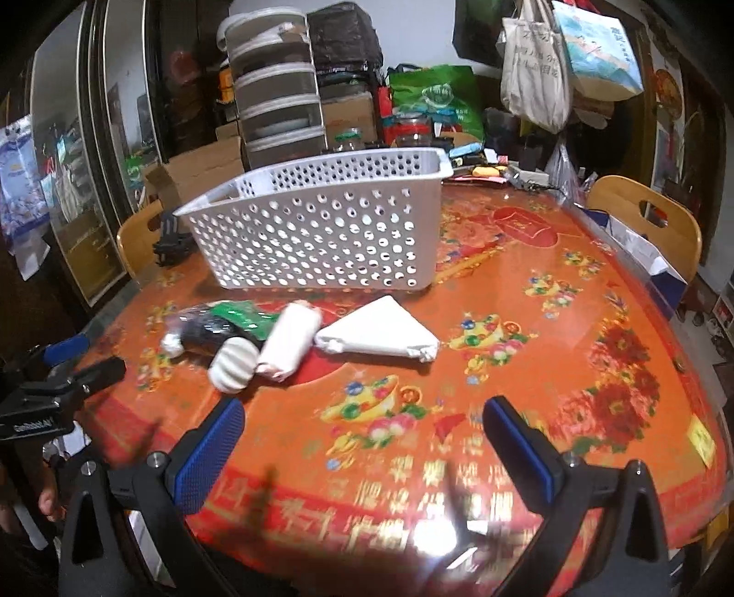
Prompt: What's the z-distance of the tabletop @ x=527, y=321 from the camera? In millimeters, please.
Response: 237

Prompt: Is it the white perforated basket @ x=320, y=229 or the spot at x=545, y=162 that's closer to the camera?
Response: white perforated basket @ x=320, y=229

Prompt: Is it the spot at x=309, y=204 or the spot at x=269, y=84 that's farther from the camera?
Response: spot at x=269, y=84

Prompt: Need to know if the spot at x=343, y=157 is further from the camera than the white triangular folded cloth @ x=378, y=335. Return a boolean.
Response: True

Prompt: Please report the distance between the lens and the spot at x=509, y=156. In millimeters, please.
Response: 968

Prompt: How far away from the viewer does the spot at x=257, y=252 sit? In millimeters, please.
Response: 271

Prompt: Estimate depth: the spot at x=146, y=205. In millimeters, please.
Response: 1408

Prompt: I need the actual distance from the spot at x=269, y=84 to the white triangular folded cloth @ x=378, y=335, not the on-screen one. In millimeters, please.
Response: 729

